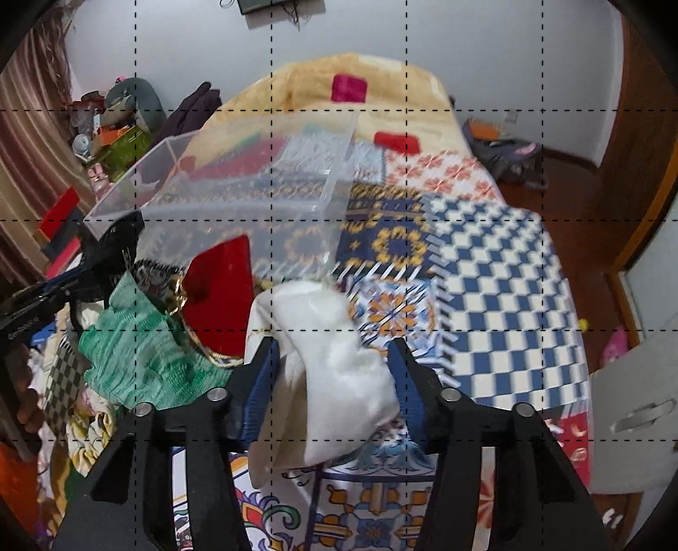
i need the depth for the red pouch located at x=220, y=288 It's roughly 6.4 inches from the lens.
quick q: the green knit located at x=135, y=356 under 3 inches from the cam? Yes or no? No.
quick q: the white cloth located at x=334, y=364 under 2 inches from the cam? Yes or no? No.
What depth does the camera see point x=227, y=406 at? Around 2.7 inches.
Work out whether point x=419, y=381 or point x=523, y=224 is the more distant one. Probably point x=523, y=224.
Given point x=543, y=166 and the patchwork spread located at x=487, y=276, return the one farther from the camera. Point x=543, y=166, it's more distant.
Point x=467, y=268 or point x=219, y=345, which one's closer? Point x=219, y=345, by the look of it.
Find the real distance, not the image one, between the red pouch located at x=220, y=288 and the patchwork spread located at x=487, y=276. It's about 7.6 inches.
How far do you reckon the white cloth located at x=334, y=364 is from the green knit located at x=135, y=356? My estimate is 4.4 inches.
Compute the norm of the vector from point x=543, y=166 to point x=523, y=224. It's about 50.1 inches.
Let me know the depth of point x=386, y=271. Close to 7.5 inches.
